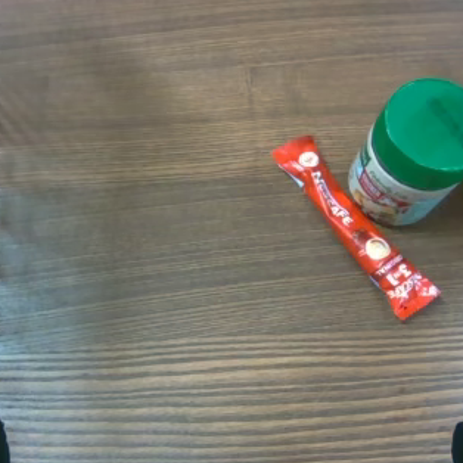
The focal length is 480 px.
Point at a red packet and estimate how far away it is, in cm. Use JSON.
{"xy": [409, 288], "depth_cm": 32.4}
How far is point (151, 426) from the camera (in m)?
0.304
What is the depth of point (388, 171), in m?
0.297
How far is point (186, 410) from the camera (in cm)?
30.8
